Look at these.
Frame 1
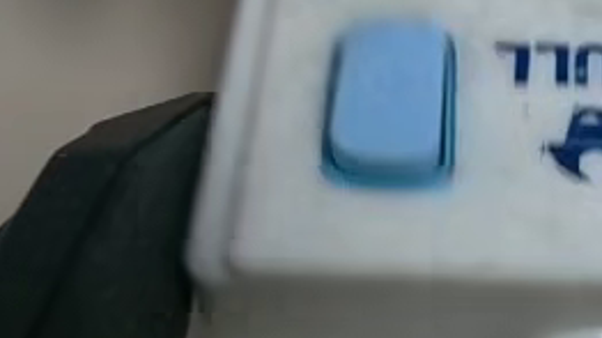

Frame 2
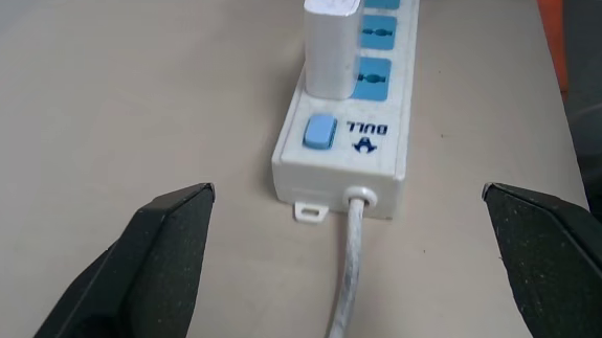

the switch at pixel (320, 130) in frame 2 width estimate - 1.3 cm
